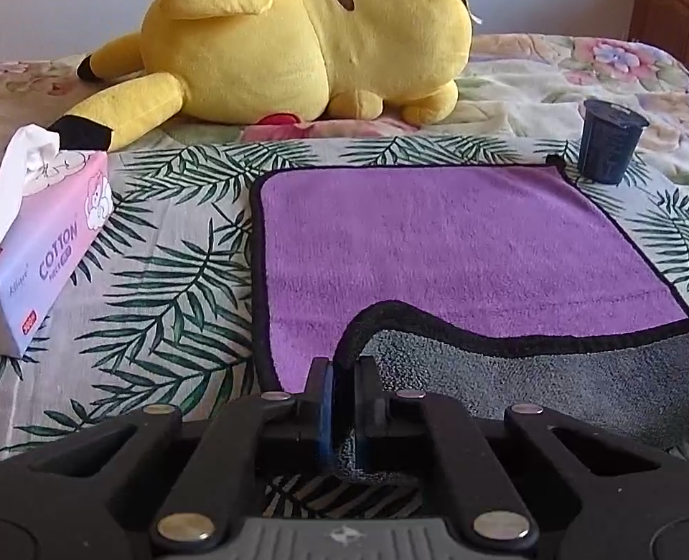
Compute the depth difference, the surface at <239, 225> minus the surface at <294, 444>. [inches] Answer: 10.5
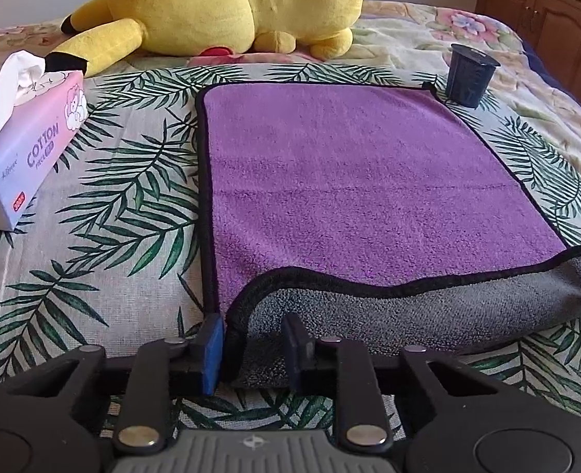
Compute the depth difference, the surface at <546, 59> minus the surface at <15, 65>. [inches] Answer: 37.6
